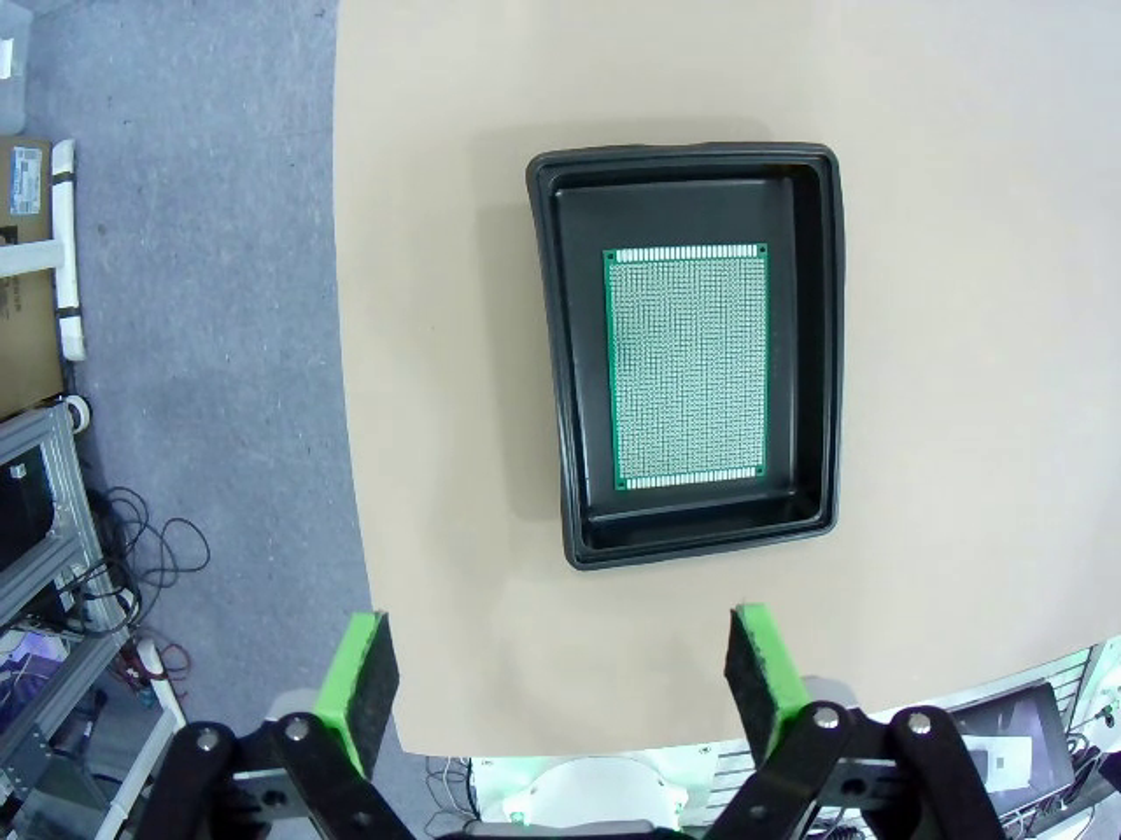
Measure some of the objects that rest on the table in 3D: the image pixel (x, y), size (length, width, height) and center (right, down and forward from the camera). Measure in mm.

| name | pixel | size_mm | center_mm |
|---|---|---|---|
| black plastic tray | [787, 196] | [189, 139, 33] | [63, -29, 285] |

